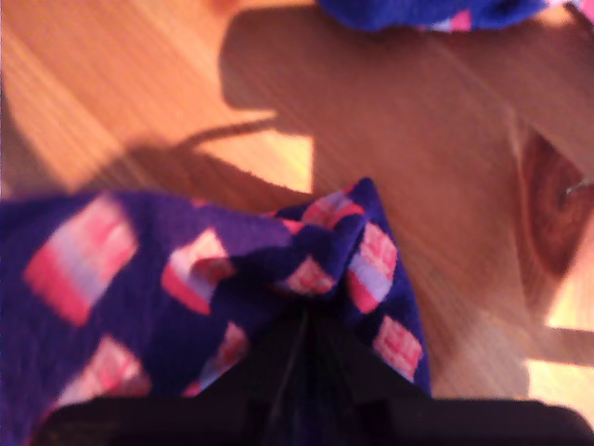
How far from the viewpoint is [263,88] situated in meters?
0.135

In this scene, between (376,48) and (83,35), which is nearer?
(376,48)

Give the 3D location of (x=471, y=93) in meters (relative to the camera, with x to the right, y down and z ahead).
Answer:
(0.048, -0.037, 0.121)

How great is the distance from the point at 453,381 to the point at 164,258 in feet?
0.316

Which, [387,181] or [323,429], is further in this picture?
[387,181]

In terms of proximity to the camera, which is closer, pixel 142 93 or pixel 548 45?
pixel 548 45

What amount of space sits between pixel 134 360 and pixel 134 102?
0.085 metres

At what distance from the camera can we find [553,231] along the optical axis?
4.74 inches

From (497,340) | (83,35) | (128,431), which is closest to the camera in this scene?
(128,431)

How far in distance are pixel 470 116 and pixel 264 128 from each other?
62mm

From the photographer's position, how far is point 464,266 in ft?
0.416

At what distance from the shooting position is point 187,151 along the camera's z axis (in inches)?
5.66

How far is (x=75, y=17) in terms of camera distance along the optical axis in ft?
0.485

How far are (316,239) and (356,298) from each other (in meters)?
0.020

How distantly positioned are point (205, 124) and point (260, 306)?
6.3cm

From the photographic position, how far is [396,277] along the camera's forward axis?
0.399 feet

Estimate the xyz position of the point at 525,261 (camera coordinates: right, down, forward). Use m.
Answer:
(0.064, 0.011, 0.123)

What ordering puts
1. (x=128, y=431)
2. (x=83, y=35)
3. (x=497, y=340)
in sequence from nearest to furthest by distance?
(x=128, y=431) → (x=497, y=340) → (x=83, y=35)

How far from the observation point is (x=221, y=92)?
138 mm

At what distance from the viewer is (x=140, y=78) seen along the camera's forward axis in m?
0.144

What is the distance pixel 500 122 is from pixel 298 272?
71 millimetres

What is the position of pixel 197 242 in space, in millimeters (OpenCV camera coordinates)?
(-31, 6, 126)

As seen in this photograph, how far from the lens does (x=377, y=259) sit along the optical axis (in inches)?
4.57
